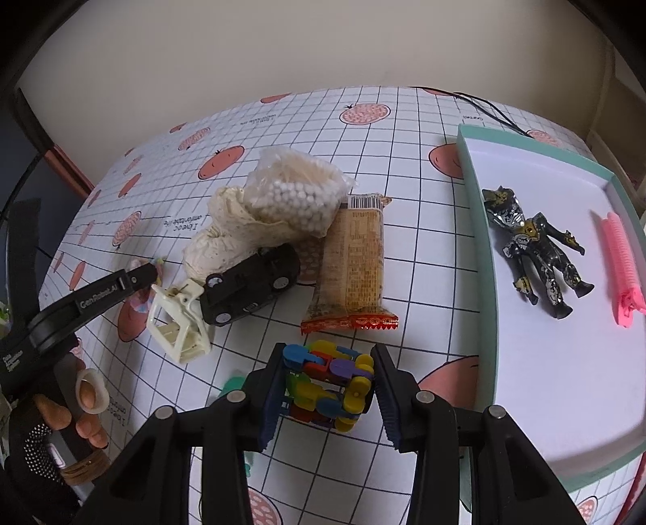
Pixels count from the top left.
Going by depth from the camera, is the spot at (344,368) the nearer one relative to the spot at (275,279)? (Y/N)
Y.
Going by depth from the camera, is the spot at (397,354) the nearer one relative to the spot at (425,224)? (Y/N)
Y.
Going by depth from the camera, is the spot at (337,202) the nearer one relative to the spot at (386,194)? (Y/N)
Y.
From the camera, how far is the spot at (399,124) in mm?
237
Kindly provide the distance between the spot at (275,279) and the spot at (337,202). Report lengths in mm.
61
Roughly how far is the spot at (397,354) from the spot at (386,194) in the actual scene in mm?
127
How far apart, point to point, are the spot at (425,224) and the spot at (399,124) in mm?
156
